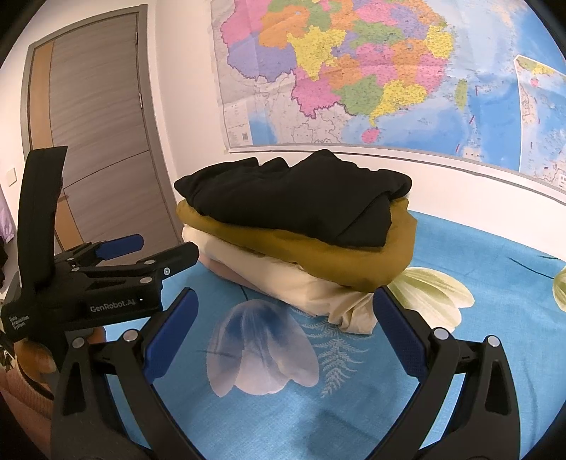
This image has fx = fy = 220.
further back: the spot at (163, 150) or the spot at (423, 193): the spot at (163, 150)
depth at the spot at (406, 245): 23 cm
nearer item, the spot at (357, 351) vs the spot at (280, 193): the spot at (357, 351)
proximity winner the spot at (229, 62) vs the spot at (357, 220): the spot at (357, 220)
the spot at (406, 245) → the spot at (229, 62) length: 65 cm
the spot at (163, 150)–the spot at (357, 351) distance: 133 cm
